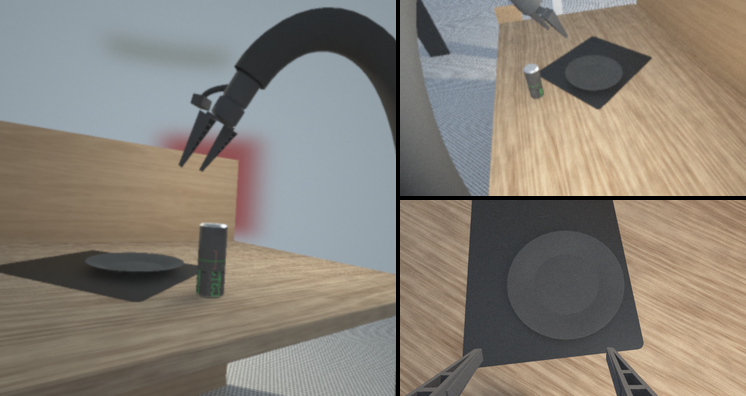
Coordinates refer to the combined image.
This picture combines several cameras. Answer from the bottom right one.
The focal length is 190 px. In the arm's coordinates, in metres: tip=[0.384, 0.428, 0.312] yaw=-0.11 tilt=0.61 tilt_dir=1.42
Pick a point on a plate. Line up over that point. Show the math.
Plate: at (565, 285)
Spot straight below the gripper: (557, 357)
Error right in the picture ≈ 0.015 m
Error up in the picture ≈ 0.149 m
Picture right, in the arm's axes = (cos(yaw), sin(yaw)) = (cos(-0.11), sin(-0.11)) = (0.994, -0.110)
Picture up, in the arm's axes = (-sin(yaw), cos(yaw)) = (0.110, 0.994)
Move = error right × picture right + error up × picture up = 0.015 × (0.994, -0.110) + 0.149 × (0.110, 0.994) = (0.031, 0.146) m
Target = tip + move = (0.384, 0.428) + (0.031, 0.146) = (0.415, 0.574) m
Length of the move = √(0.031² + 0.146²) = 0.149 m
Lined up before the move (within 0.02 m)? 0.149 ≥ 0.02, so no
